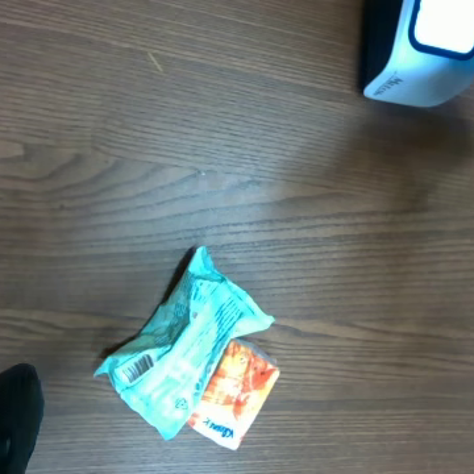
sensor-to-pale teal bag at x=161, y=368 distance (millimetres) ... 320
the pale teal bag lateral displacement from the fingertips (millimetres) ... left: 75
forward distance from the gripper tips along the approach axis to the orange packet at x=246, y=375 (millimetres) ... 188
